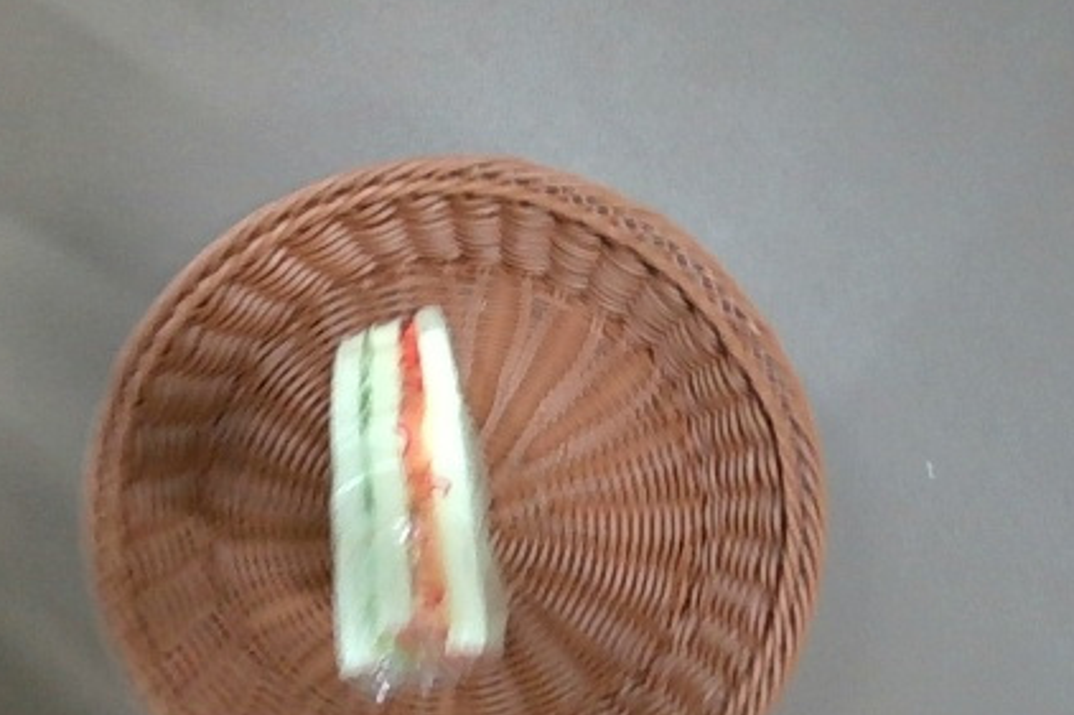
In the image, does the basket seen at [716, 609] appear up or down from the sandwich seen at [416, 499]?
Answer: down
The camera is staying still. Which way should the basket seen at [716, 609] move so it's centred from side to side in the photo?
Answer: left
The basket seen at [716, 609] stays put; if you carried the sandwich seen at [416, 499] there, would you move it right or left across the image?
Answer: right
